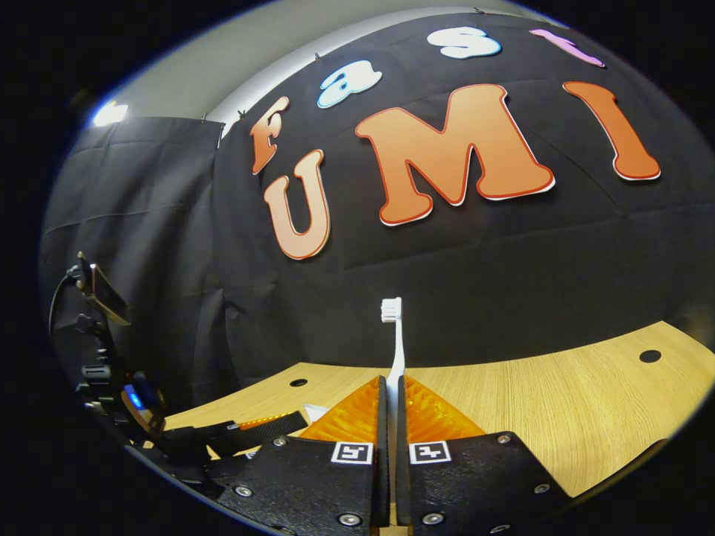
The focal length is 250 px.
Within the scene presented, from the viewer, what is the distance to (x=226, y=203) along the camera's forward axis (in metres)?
0.817

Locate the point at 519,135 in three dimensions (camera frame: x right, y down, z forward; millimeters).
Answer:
(276, -278, 288)

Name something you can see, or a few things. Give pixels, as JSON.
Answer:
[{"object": "upright toothbrush", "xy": [395, 349]}]

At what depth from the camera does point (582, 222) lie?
0.268 meters

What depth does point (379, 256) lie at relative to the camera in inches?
20.41

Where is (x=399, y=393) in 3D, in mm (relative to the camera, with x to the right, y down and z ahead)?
(21, 80, 115)

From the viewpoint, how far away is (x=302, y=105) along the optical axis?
584mm

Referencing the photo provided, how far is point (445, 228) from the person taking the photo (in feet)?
1.391

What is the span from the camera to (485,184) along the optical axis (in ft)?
1.164

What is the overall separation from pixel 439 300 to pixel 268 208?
0.604m

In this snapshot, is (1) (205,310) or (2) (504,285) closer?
(2) (504,285)

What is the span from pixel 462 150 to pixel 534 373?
0.501 m

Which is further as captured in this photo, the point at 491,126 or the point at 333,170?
the point at 333,170

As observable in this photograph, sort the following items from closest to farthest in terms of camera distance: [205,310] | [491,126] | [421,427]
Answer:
[421,427] < [491,126] < [205,310]

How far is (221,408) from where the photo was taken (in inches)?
18.25

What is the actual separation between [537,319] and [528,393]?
0.546ft

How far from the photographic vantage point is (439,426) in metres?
0.079

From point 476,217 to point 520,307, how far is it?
21.2 cm
